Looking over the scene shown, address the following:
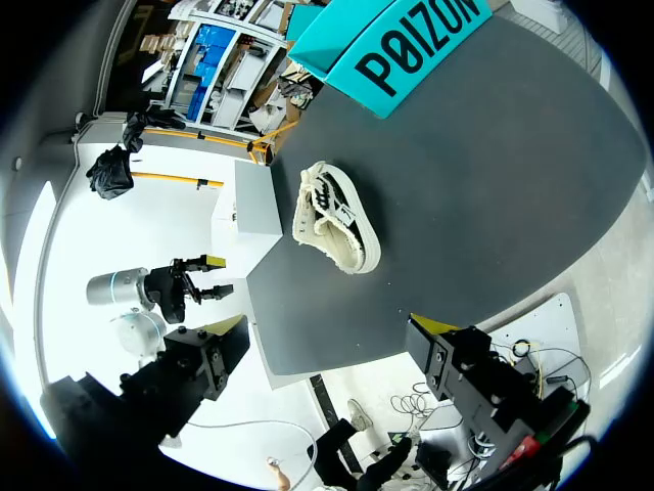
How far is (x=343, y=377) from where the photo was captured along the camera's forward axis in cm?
142.2

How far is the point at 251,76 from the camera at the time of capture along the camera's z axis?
5.001ft

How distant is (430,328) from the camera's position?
0.087m

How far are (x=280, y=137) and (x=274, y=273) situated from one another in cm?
200.9

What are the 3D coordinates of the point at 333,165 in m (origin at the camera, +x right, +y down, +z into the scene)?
(0.011, -0.180, 0.471)

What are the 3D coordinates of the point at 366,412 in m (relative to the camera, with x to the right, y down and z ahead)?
(0.283, 1.264, 1.228)

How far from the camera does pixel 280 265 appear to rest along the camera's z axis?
63.3 cm

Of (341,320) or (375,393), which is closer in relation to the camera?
(341,320)

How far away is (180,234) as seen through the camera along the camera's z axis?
59.25 inches

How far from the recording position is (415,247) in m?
0.316

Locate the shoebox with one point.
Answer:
[409, 50]

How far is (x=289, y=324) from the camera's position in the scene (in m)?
0.590

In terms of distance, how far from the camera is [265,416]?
1.196 metres

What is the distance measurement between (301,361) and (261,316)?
27.8 centimetres

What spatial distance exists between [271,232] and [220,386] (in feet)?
1.835

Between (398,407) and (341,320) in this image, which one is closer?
(341,320)

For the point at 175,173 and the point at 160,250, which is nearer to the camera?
the point at 160,250

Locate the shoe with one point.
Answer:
[333, 219]

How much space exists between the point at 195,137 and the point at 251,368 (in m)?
2.116
